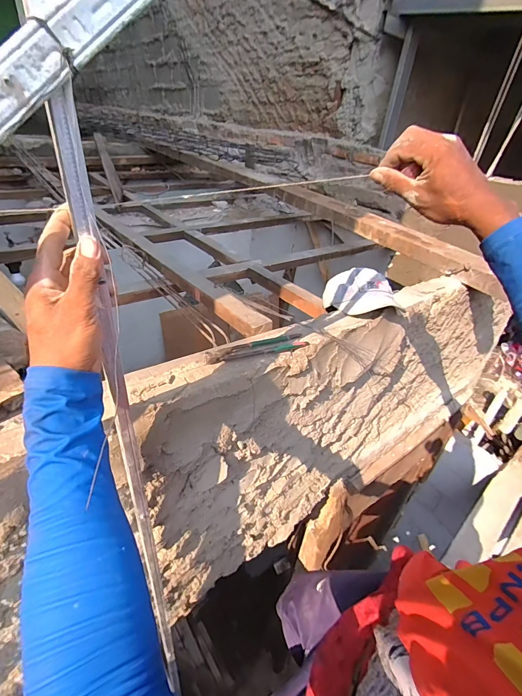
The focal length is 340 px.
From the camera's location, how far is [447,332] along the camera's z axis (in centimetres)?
119.4

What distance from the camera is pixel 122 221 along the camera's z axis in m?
1.713

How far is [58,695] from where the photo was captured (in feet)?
0.718

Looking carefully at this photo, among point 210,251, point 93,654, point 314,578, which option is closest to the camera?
point 93,654

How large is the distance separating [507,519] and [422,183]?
5.720ft

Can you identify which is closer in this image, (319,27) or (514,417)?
(319,27)

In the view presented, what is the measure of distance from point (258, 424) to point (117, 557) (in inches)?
16.89

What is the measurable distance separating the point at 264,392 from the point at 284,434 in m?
0.170

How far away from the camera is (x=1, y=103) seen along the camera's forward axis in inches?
8.84

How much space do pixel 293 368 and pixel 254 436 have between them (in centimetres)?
16.3

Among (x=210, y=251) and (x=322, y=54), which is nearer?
(x=210, y=251)

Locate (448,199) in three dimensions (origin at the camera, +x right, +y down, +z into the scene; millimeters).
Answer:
(208, -165, 379)

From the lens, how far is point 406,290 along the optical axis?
98.2 cm

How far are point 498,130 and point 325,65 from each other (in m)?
1.147

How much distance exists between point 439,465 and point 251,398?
185.7 centimetres

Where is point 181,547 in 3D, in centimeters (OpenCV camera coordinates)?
(-17.6, 44.2, 75.7)

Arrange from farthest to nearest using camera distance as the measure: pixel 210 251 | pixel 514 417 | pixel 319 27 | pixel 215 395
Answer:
pixel 514 417
pixel 319 27
pixel 210 251
pixel 215 395

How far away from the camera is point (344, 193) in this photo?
2023 millimetres

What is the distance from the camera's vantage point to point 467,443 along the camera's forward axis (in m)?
1.918

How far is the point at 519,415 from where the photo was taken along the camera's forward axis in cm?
218.4

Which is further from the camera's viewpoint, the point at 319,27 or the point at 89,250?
the point at 319,27

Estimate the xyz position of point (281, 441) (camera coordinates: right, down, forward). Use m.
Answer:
(0.047, 0.214, 0.783)

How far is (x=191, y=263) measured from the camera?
145.1cm
